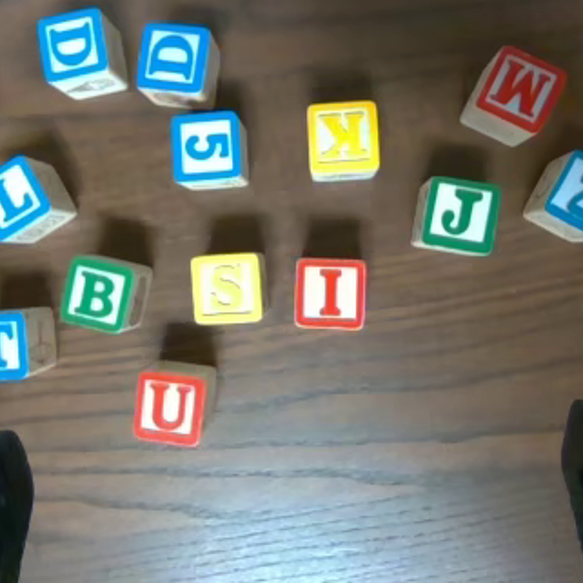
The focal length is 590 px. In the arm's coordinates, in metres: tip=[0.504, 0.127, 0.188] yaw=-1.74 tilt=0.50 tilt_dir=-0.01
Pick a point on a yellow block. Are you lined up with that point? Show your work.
Yellow block: at (229, 273)
Where the gripper would land: (314, 352)
Gap right in the picture ~ -0.036 m
Gap up in the picture ~ 0.037 m
Picture right, in the arm's axes = (cos(yaw), sin(yaw)) = (cos(-1.74), sin(-1.74)) = (-0.168, -0.986)
Picture up, in the arm's axes = (-sin(yaw), cos(yaw)) = (0.986, -0.168)
Move = gap right * picture right + gap up * picture up = -0.036 * (-0.168, -0.986) + 0.037 * (0.986, -0.168) = (0.043, 0.029) m
Target = tip + move = (0.504, 0.127) + (0.043, 0.029) = (0.547, 0.156) m
Length of the move = sqrt(0.043**2 + 0.029**2) = 0.052 m
Lined up (within 0.02 m)? 0.052 >= 0.02, so no
